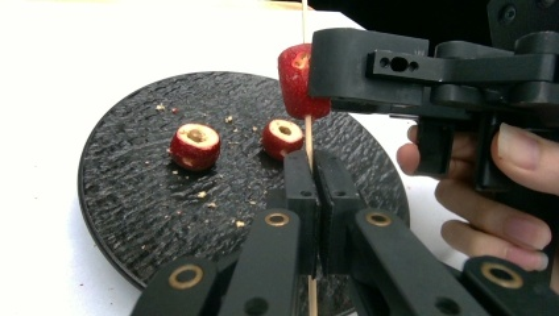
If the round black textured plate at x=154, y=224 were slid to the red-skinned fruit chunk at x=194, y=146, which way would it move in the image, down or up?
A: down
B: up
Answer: B: up
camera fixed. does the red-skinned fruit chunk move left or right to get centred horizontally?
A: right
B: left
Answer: A: right
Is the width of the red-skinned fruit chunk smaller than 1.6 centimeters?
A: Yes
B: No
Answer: B: No
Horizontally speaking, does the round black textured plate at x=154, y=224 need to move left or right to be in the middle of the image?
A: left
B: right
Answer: B: right
